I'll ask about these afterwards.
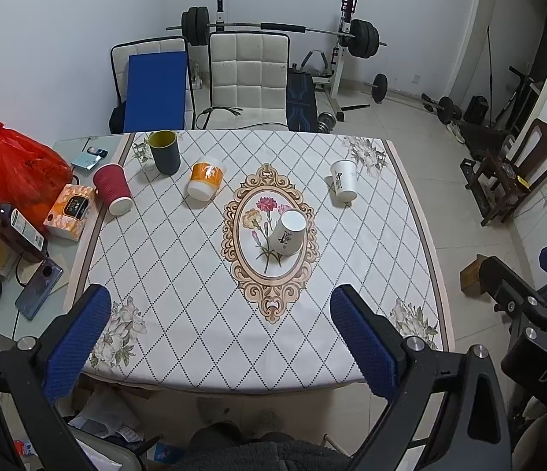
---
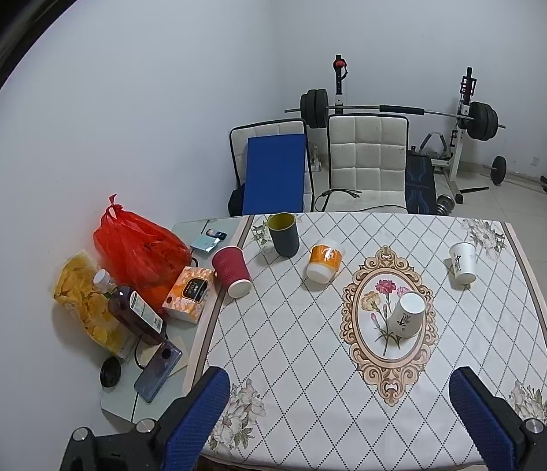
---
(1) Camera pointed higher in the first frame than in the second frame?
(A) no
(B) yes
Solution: A
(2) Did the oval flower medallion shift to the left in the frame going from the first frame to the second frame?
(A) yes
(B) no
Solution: B
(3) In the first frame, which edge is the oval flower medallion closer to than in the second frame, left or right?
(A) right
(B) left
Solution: B
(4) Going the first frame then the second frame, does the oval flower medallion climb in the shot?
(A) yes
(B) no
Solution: B
